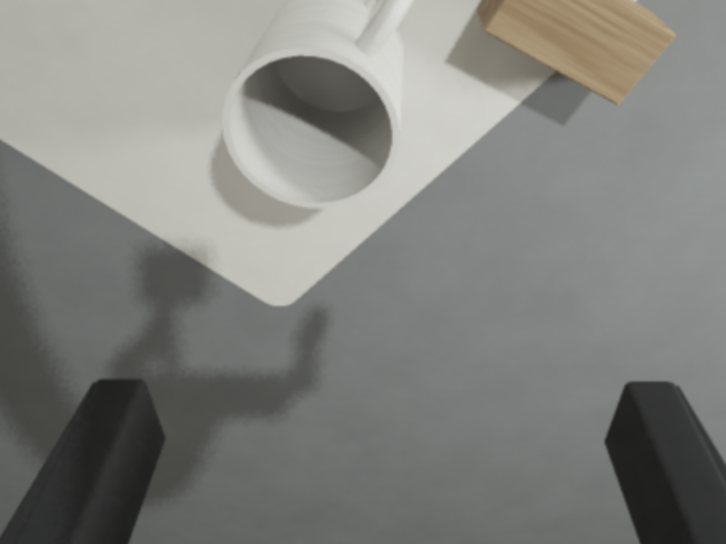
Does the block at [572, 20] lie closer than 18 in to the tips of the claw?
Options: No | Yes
Yes
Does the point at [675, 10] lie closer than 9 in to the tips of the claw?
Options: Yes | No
No
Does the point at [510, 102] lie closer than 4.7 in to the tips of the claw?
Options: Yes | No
No
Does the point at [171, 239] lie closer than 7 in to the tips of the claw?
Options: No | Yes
No
